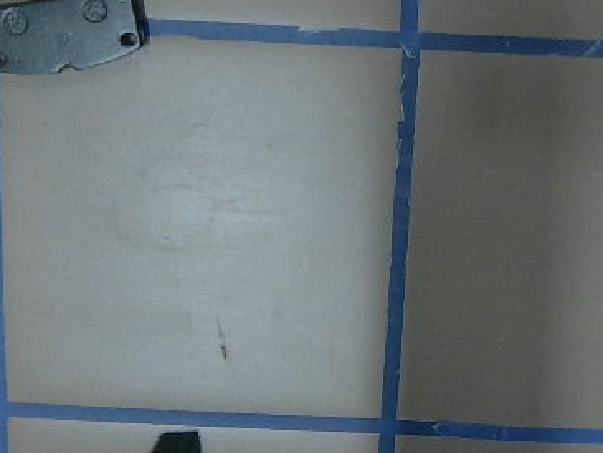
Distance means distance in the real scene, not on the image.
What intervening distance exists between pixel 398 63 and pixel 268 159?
3.70 inches

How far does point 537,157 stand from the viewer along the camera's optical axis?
17.12 inches

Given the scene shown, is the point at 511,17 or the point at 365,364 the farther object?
the point at 365,364

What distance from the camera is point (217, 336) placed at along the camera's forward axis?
48.0 centimetres

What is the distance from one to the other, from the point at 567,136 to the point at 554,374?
0.485 feet

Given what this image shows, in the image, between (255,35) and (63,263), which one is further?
(63,263)

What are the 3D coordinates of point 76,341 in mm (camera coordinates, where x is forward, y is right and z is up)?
(489, -136, -69)

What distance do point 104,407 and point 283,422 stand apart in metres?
0.111

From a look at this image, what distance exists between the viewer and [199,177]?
0.456 m

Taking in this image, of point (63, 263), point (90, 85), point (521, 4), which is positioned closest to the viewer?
point (521, 4)

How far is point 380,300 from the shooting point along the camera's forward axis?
1.527ft

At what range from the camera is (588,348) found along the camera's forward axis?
462 millimetres

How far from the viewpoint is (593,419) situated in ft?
1.552

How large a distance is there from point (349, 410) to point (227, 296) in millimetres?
105

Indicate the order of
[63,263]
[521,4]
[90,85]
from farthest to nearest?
1. [63,263]
2. [90,85]
3. [521,4]

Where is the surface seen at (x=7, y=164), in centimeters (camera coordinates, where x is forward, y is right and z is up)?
(46.4, -17.1, 3.7)

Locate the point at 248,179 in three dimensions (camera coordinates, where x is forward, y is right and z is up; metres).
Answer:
(0.453, -0.031, 0.028)

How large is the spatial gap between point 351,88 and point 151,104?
0.116 metres

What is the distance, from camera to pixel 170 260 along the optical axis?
470mm

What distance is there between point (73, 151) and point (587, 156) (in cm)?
29.9

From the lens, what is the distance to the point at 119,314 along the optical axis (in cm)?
48.2

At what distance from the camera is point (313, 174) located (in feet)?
1.474

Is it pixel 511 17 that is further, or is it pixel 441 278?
pixel 441 278
